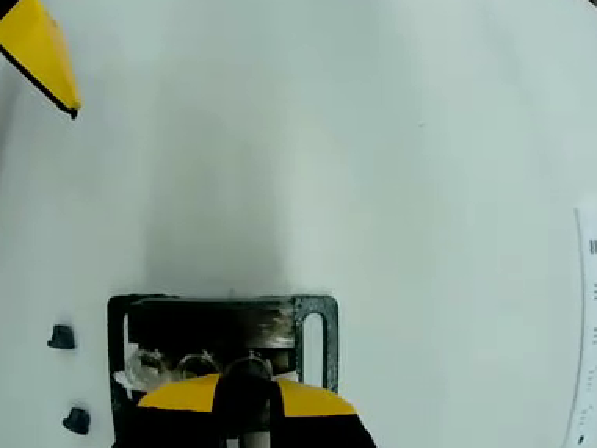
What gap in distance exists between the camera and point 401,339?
0.198m

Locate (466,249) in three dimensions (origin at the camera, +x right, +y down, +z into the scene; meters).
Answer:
(0.121, 0.018, 0.215)

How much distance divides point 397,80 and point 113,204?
0.227 meters

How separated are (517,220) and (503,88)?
0.126 m

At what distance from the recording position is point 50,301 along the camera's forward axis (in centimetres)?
17.2

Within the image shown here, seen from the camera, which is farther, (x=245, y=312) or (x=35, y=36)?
(x=245, y=312)

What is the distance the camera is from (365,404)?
187mm

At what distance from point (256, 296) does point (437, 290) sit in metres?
0.120

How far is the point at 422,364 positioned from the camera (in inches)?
7.74

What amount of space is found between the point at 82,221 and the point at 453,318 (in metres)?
0.260

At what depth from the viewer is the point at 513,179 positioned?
233 mm

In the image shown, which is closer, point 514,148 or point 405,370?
point 405,370

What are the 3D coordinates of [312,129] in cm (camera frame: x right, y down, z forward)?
(1.1, -6.3, 21.7)

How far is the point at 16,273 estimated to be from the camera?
6.73 inches

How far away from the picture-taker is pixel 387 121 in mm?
226

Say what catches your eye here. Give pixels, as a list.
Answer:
- dark stopper (248, 376)

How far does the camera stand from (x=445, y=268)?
211 mm

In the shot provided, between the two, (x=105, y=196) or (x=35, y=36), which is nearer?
(x=35, y=36)
